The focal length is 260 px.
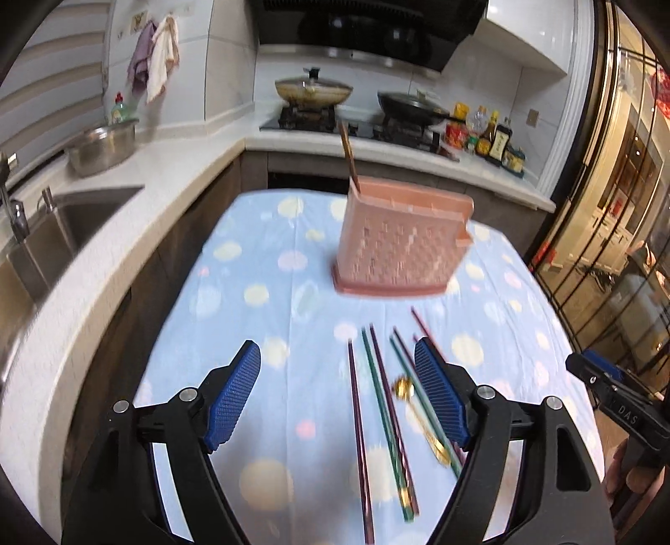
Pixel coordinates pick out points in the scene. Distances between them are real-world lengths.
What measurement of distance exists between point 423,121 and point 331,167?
1.518 ft

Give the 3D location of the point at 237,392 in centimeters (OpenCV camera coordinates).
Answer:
(-3.7, 4.5, 8.4)

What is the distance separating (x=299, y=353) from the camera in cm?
28.0

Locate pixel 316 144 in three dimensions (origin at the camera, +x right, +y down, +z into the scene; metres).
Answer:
(-0.060, -0.396, 0.727)

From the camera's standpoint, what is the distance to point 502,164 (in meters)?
1.05

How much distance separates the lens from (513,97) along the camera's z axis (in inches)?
38.46

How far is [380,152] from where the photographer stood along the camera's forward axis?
74.9cm

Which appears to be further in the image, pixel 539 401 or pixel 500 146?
pixel 500 146

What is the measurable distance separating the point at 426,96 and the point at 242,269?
984 millimetres

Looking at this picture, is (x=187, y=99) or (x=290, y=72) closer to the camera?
(x=187, y=99)

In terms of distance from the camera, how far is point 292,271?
0.37 metres

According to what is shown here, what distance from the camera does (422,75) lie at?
98.1cm

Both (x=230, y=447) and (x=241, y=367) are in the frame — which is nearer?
(x=241, y=367)

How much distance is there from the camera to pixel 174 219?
0.39 metres

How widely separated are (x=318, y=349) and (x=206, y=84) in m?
0.83

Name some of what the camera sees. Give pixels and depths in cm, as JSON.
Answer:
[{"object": "pink caddy", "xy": [402, 243], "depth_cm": 30.2}]

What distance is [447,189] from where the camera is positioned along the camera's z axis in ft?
2.76

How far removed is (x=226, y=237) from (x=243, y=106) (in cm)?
90.6
